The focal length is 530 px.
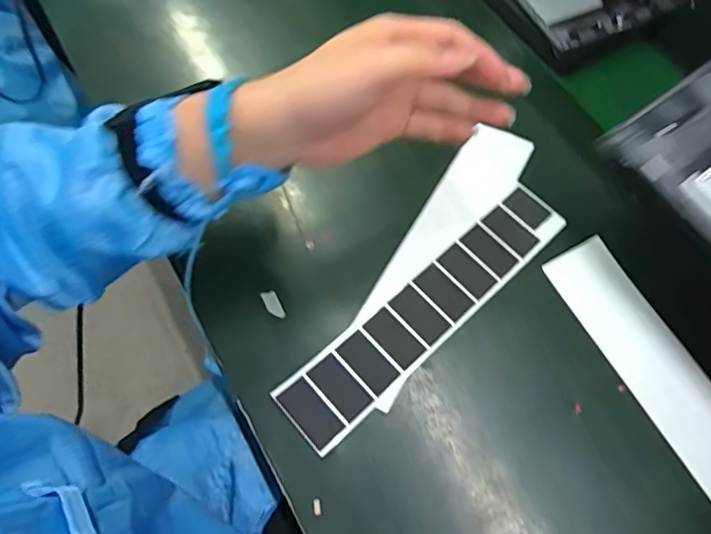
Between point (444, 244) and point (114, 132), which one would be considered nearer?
point (114, 132)

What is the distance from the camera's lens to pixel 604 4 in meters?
0.52

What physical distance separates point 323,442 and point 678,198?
0.914ft

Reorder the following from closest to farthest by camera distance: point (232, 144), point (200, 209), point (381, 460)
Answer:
1. point (232, 144)
2. point (200, 209)
3. point (381, 460)

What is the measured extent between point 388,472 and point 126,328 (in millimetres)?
939

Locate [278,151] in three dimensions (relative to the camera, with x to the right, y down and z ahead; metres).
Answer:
(-0.043, -0.067, 0.311)

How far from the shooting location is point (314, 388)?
396 mm

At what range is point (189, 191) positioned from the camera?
330 mm

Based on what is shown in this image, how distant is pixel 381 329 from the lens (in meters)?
0.41

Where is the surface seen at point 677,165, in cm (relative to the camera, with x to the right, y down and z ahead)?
(19.1, -6.1, 29.1)

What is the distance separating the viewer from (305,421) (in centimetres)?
38.5

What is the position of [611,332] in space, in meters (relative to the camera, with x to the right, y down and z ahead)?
(0.222, 0.057, 0.437)

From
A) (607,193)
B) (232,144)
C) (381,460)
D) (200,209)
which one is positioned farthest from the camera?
(607,193)

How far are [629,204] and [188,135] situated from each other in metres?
0.35

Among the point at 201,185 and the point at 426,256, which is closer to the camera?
the point at 201,185

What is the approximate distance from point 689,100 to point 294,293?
12.25 inches

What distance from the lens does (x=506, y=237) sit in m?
0.43

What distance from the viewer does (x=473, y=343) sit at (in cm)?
40.1

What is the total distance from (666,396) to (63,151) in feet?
1.49

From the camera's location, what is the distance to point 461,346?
401mm

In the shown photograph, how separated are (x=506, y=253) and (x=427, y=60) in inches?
7.98

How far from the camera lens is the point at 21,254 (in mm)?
347

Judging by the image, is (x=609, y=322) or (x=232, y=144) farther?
(x=609, y=322)
